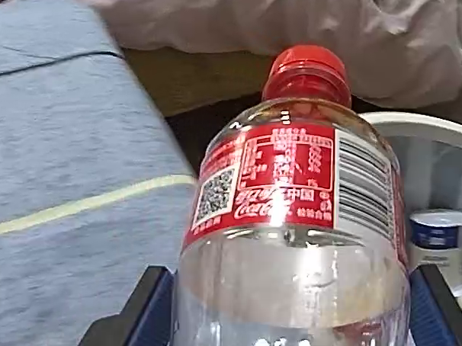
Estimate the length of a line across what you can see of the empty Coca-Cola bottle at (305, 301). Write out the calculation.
Real size ≈ 5.5 cm
Opposite edges: (172, 300), (410, 303)
Apparent size = sqrt((410 - 172)^2 + (303 - 300)^2) = 238 px
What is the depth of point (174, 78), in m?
0.705
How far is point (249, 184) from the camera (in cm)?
10.9
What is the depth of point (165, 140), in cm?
29.7
